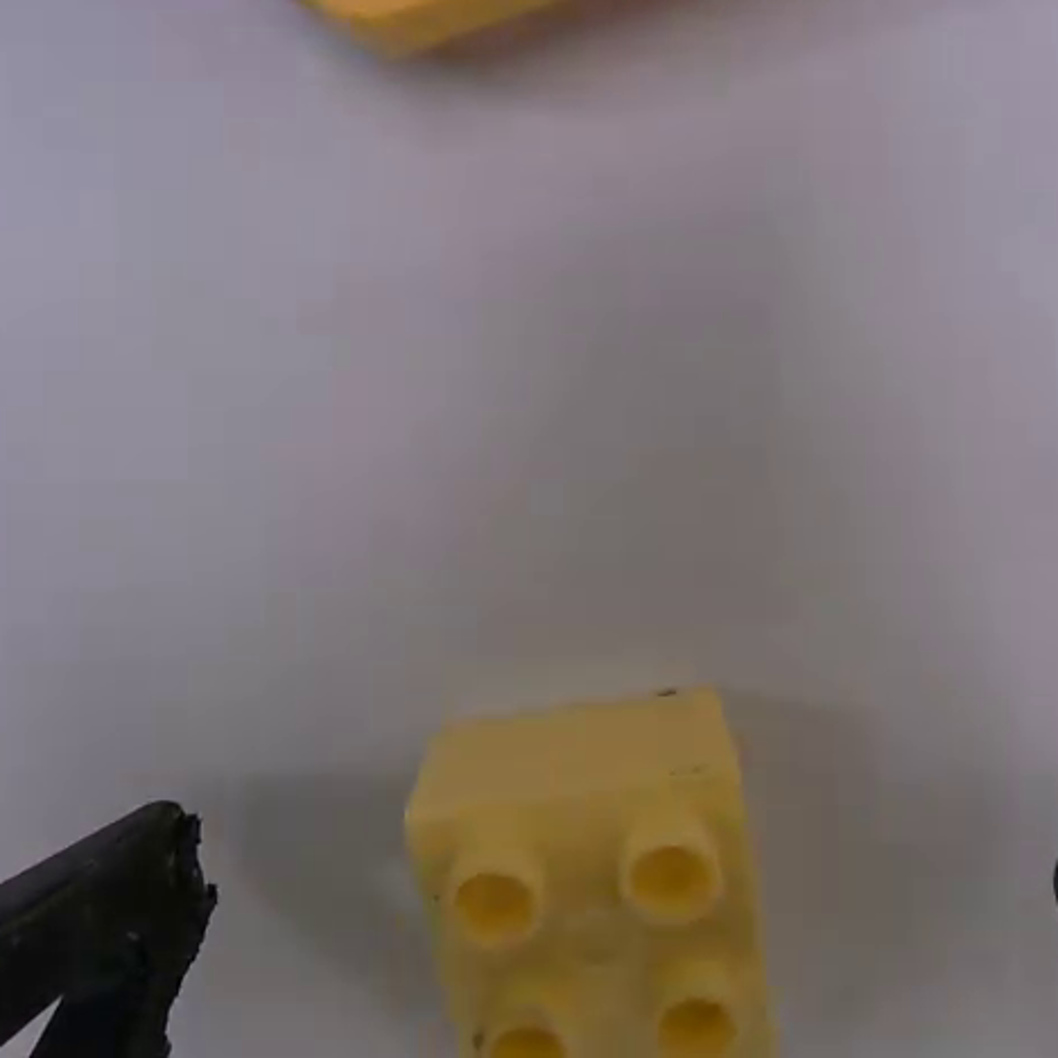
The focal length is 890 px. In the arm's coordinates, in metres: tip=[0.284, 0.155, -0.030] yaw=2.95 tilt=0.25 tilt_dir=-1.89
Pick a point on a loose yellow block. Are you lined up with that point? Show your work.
Loose yellow block: at (575, 765)
Where the gripper would land: (630, 850)
Gap right in the picture: about -0.006 m
Gap up in the picture: about 0.013 m
Picture right, in the arm's axes = (cos(yaw), sin(yaw)) = (cos(2.95), sin(2.95)) = (-0.982, 0.190)
Picture up, in the arm's axes = (-sin(yaw), cos(yaw)) = (-0.190, -0.982)
Move = gap right * picture right + gap up * picture up = -0.006 * (-0.982, 0.190) + 0.013 * (-0.190, -0.982) = (0.003, -0.014) m
Target = tip + move = (0.284, 0.155) + (0.003, -0.014) = (0.287, 0.141) m
Length of the move = sqrt(0.003^2 + (-0.014)^2) = 0.014 m
Lined up (within 0.02 m)? 0.014 < 0.02, so yes
